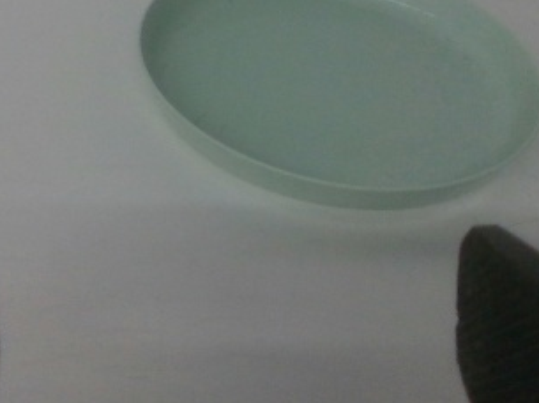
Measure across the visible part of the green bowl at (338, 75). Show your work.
Physical span ≈ 18.0 cm
Edge pixels: (143, 49), (538, 115)
Span in the image = √((538 − 143)² + (115 − 49)²) = 400 px
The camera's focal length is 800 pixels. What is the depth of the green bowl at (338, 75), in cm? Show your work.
Distance from the camera = focal length × physical span ÷ span in the image = 800 × 18.0 ÷ 400 = 36.0 cm
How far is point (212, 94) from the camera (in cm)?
36.1
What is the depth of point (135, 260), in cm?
28.5
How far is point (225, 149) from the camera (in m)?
0.31
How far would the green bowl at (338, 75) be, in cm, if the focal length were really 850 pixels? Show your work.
Distance from the camera = focal length × physical span ÷ span in the image = 850 × 18.0 ÷ 400 = 38.2 cm
